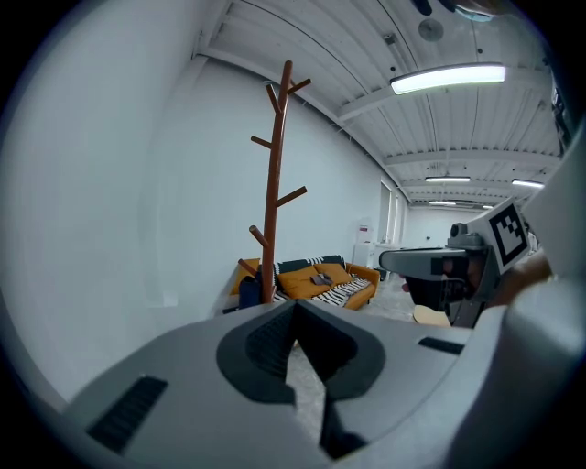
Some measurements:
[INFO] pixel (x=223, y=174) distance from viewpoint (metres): 1.056
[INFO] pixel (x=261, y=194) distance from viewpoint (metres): 1.286
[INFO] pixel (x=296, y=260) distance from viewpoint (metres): 1.566
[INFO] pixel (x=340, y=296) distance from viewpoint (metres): 1.291
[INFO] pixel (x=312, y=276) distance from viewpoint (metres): 1.443
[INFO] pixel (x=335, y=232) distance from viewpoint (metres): 1.971
